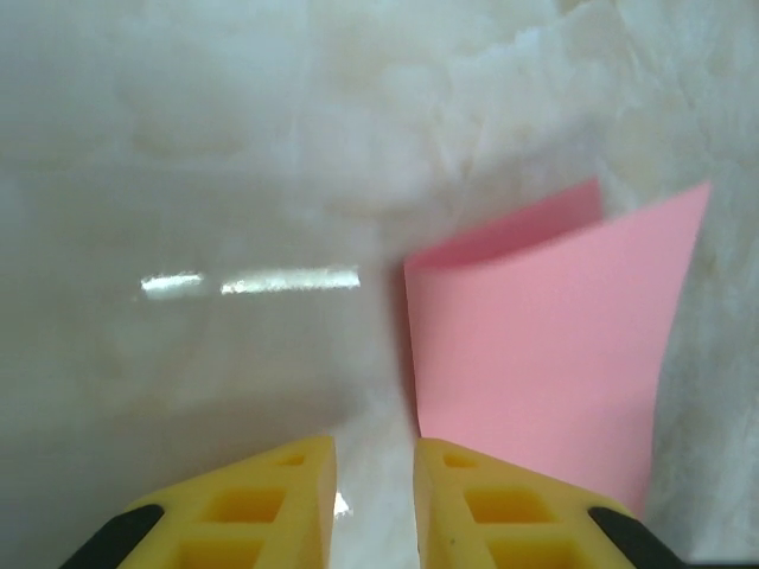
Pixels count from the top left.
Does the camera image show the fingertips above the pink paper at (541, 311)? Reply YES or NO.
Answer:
NO.
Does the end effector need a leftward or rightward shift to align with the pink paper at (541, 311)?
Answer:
right
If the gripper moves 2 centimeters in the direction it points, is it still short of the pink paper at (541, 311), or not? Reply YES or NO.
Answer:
YES.
